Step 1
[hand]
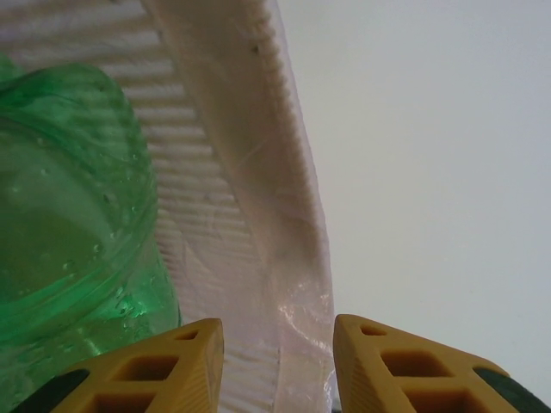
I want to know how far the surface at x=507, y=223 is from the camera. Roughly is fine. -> 35 cm
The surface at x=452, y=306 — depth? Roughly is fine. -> 45 cm
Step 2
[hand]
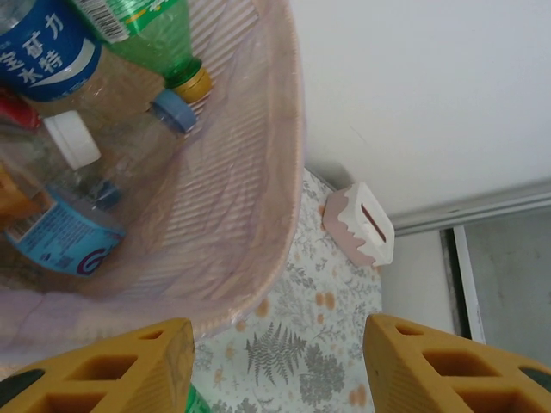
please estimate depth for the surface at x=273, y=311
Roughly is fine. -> 58 cm
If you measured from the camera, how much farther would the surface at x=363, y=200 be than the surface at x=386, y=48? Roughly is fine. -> 22 cm
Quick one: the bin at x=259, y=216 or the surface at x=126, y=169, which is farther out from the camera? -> the surface at x=126, y=169
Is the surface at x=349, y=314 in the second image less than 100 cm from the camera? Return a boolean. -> true
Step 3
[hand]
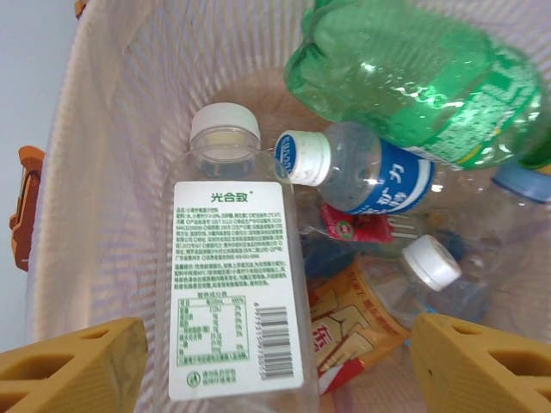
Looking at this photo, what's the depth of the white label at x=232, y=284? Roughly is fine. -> 15 cm
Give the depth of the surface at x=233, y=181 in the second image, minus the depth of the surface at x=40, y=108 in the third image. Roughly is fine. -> -12 cm
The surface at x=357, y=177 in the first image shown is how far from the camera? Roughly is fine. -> 35 cm
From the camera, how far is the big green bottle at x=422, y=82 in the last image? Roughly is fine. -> 14 cm
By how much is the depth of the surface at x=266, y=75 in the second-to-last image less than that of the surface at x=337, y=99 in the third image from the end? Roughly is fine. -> 10 cm
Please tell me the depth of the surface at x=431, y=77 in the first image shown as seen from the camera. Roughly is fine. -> 29 cm
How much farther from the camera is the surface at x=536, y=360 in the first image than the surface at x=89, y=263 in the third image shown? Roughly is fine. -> 35 cm
